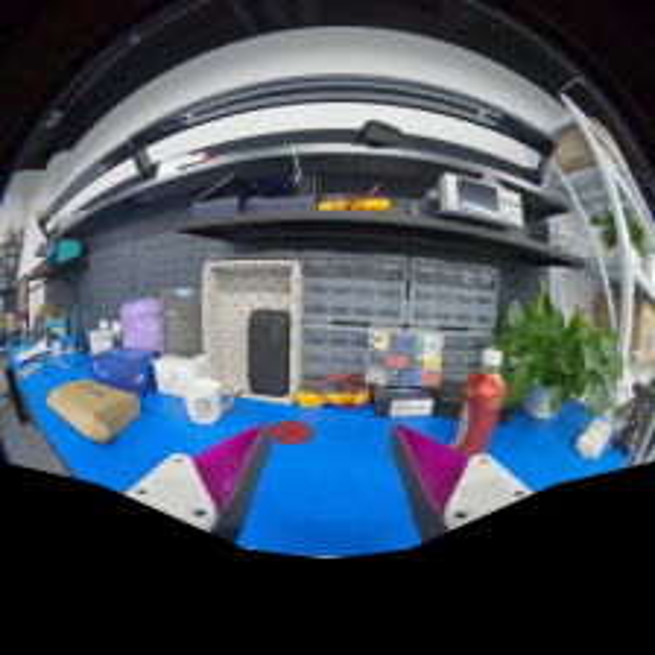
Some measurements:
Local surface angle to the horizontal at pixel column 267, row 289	89°
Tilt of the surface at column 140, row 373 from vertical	2°
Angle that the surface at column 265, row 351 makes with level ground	88°
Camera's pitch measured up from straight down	81°
